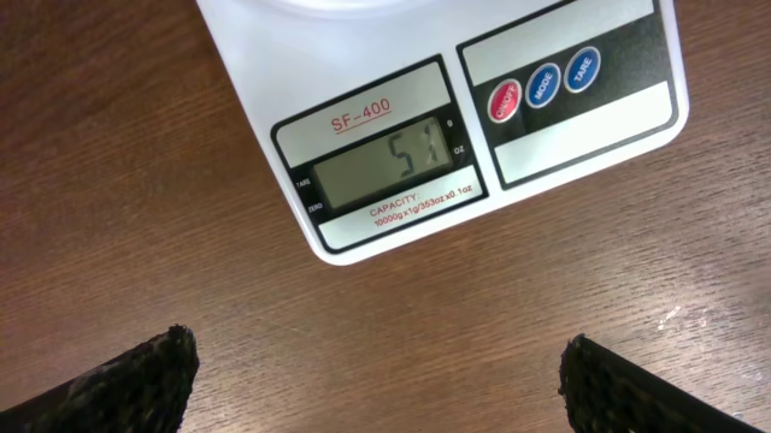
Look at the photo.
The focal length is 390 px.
Give me the side offset to the scale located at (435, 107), measured from the fingertips. Use centimetres.
Answer: 1.9 cm right
Tell me whether the jaws would still fall short of the scale once pushed 5 cm along their axis. Write 1 for yes and 0 for no.
Answer: 1
Would you say the end effector should go up or down, in its camera view, to point directly at the scale?
Answer: up
